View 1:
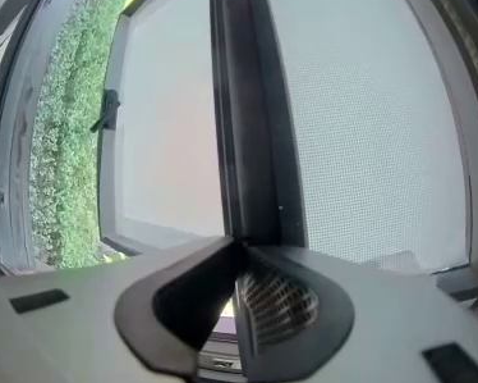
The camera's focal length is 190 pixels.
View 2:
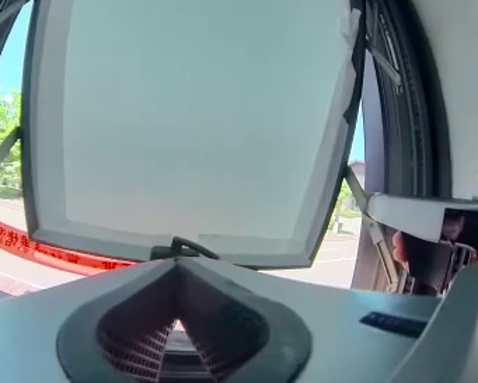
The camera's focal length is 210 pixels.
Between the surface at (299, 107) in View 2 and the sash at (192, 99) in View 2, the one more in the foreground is the sash at (192, 99) in View 2.
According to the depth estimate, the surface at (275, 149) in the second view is 0.51 m from the camera.
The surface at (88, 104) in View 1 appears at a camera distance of 3.11 m.
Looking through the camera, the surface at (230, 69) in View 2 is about 0.41 m away.
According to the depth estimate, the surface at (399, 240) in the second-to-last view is 0.20 m from the camera.
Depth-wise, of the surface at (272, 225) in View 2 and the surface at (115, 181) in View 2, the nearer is the surface at (115, 181) in View 2.
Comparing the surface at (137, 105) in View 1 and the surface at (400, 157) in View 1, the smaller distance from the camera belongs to the surface at (400, 157) in View 1.
